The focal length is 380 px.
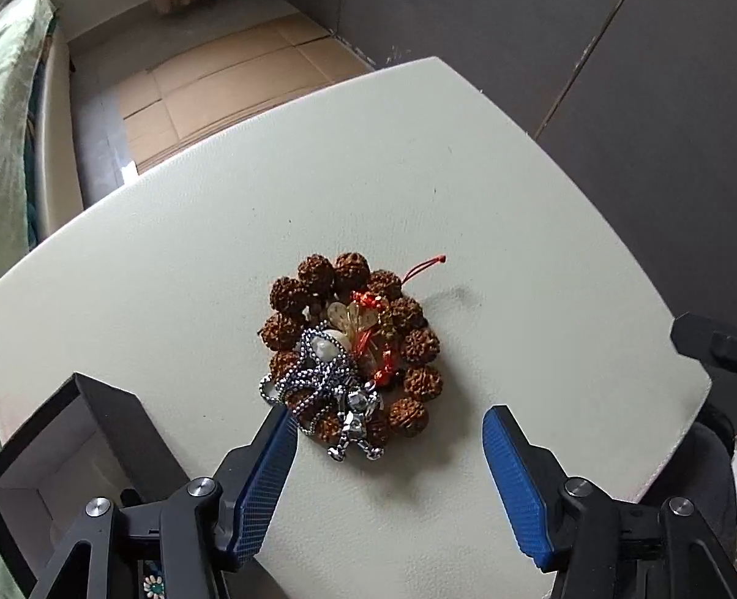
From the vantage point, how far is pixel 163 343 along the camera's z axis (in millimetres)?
183

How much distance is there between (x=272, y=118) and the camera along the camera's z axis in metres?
0.246

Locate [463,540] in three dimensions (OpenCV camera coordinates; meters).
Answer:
(0.046, 0.121, 0.157)

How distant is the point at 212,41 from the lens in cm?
96.0

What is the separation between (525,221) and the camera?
0.229 metres

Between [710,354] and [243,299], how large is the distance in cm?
22.5

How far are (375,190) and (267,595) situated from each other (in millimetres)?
238

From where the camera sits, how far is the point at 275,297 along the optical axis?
0.175 metres

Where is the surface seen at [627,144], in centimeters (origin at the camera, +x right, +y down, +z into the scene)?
(40.9, -25.5, 46.3)

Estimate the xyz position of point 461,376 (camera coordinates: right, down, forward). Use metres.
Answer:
(0.048, 0.040, 0.191)

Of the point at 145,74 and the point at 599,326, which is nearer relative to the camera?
the point at 599,326

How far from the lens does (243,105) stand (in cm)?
84.3

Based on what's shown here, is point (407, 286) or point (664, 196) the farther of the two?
point (664, 196)

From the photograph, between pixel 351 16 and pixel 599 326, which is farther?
pixel 351 16

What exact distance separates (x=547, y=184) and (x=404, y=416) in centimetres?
19.3

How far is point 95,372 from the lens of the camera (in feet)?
0.562

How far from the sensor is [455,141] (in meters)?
0.249

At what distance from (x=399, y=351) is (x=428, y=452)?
53 mm

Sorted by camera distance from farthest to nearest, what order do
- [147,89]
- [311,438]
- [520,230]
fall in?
[147,89]
[520,230]
[311,438]

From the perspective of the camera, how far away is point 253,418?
175mm

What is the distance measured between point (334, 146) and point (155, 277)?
0.142 m

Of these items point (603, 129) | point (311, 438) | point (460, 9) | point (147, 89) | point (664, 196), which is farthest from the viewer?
point (147, 89)

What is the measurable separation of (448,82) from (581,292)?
200mm
